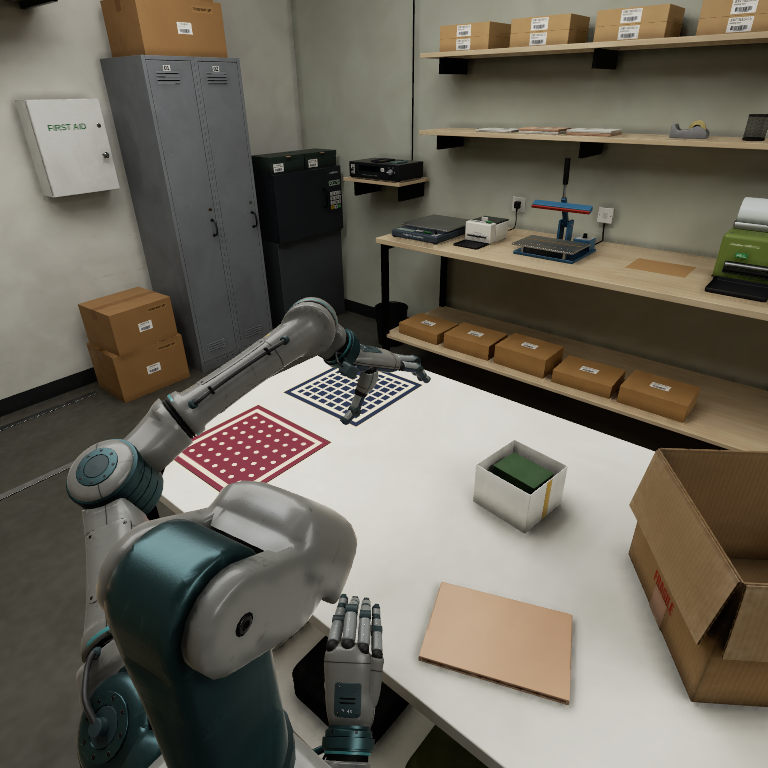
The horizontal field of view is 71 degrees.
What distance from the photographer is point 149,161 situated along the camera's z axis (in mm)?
3005

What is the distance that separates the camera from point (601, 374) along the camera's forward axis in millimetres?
2716

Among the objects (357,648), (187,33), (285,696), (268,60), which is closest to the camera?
(357,648)

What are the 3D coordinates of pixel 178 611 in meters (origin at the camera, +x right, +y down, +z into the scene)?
(-0.076, 0.084, 0.199)

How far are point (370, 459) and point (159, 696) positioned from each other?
3.478 ft

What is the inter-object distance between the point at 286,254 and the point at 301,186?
0.473 metres

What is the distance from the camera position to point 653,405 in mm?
2499

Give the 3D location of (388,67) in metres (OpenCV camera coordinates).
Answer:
(0.029, -2.015, 3.418)

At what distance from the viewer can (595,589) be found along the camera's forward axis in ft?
3.067

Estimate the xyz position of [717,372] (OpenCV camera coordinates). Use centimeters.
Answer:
(176.0, -6.1, 283.4)

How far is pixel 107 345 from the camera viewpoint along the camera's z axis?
10.284 feet

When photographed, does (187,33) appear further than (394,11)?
No

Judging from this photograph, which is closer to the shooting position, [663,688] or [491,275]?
[663,688]

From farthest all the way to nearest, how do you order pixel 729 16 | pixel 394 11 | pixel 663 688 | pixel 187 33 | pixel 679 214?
pixel 394 11, pixel 187 33, pixel 679 214, pixel 729 16, pixel 663 688

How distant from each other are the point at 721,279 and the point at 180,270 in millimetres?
2849

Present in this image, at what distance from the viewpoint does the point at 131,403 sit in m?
3.221

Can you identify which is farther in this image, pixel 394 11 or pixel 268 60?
pixel 268 60

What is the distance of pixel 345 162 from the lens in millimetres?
3940

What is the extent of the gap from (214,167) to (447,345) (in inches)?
68.15

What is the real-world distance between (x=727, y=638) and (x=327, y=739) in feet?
1.721

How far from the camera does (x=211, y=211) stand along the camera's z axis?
127.58 inches

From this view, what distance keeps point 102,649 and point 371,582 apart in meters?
0.505

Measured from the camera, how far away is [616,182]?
2806 mm
